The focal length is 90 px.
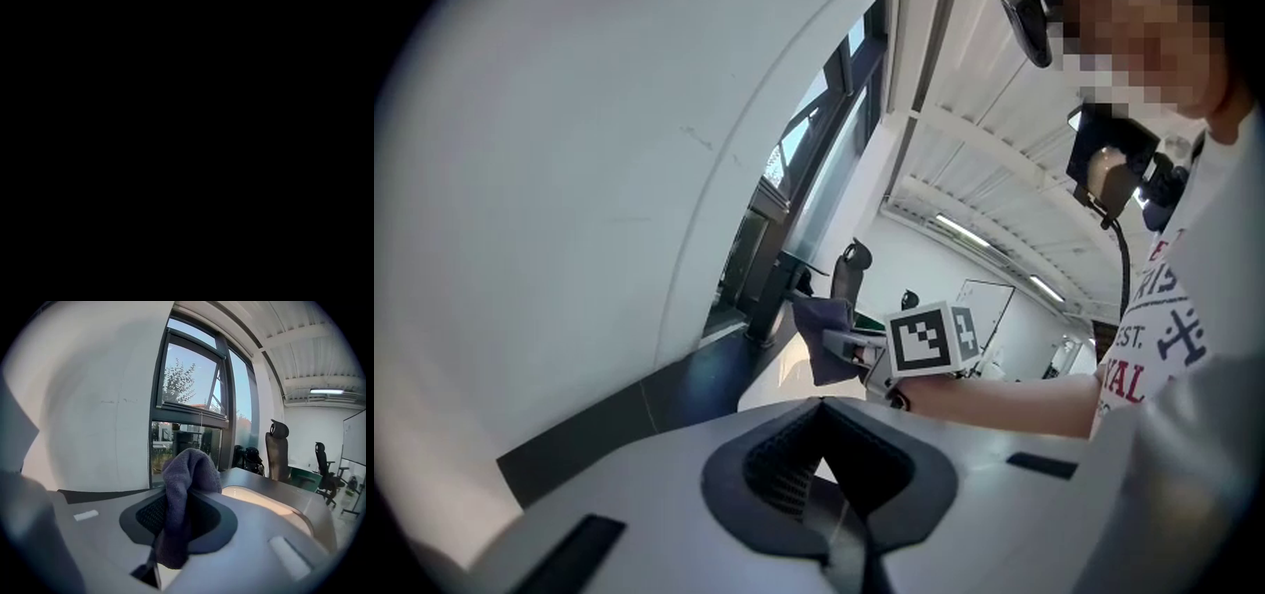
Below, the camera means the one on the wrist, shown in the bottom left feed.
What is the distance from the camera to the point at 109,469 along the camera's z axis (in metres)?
0.218

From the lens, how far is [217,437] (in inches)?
36.53

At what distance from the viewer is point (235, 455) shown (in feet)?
3.849

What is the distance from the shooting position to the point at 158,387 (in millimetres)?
495

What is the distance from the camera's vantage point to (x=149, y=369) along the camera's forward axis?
22.4 centimetres

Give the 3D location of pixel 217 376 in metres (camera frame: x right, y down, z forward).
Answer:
(0.404, -0.782, 0.782)

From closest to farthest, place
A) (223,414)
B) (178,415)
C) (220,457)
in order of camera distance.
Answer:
(178,415), (223,414), (220,457)

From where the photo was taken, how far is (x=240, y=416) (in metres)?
1.052

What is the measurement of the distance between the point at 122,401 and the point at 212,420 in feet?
2.235

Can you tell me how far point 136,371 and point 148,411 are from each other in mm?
148

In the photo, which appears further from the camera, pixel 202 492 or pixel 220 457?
pixel 220 457

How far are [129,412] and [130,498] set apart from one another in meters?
0.243

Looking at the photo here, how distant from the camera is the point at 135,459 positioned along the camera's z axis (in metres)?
0.250

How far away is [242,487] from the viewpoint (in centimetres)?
27.1

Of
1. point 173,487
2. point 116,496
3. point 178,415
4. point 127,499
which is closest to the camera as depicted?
point 127,499

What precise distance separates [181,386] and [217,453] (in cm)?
78.4

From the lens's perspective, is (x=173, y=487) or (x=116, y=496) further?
(x=116, y=496)

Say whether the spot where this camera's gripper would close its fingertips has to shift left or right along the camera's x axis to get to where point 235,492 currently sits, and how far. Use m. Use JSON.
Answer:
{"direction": "right", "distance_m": 0.197}

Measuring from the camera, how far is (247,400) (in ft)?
3.644

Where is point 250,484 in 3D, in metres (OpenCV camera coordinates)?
(0.291, 0.162, 0.287)

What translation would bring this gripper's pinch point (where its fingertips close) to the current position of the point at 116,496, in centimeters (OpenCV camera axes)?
(-17.8, 9.1, 8.4)

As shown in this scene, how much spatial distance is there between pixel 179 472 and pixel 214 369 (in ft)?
3.873

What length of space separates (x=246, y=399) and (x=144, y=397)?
1.569 m

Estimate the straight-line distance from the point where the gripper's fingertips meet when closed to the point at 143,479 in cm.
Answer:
21.2

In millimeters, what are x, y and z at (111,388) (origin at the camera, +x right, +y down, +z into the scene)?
(-213, -175, 189)

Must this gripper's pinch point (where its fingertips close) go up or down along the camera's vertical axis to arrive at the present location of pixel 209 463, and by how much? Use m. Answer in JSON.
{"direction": "up", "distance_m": 0.031}

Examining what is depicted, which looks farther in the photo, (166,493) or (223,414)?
(223,414)
